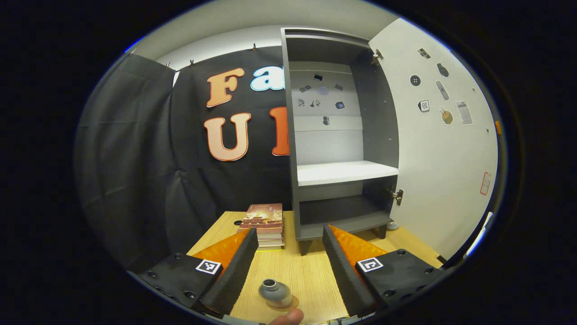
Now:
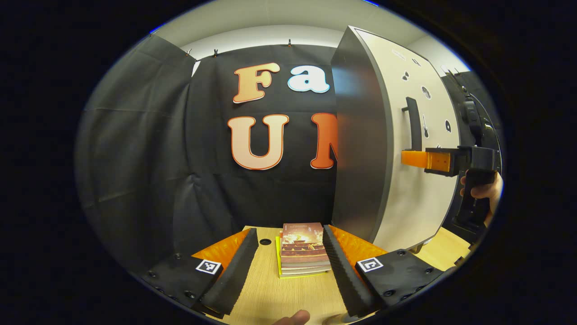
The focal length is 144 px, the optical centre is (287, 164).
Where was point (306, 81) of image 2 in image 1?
[266, 81]
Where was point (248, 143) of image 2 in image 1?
[220, 140]
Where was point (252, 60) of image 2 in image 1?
[221, 67]
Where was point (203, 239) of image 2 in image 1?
[191, 226]
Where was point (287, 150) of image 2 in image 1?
[252, 142]
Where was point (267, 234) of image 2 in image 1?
[241, 217]
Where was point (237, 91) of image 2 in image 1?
[209, 97]
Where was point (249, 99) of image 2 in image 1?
[219, 103]
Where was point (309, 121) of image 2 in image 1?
[268, 115]
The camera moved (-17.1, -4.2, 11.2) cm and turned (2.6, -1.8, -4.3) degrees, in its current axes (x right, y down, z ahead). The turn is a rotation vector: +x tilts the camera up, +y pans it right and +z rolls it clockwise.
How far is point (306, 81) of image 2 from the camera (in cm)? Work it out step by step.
Match in image 1: (266, 81)
Lens distortion: too large to triangulate
Estimated depth ≈ 69.2 cm
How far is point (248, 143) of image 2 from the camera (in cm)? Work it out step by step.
Match in image 1: (220, 140)
Lens distortion: too large to triangulate
Estimated depth ≈ 71.6 cm
